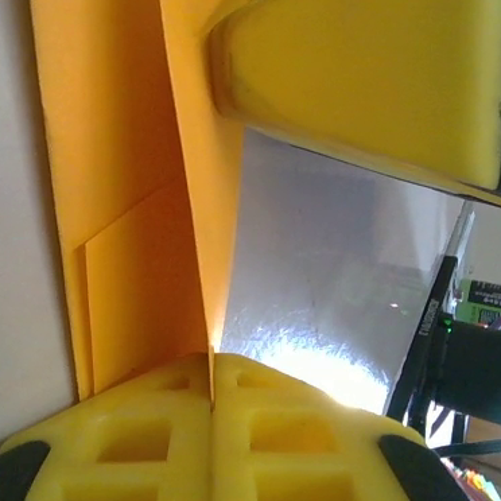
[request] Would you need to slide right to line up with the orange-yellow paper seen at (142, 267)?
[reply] nope
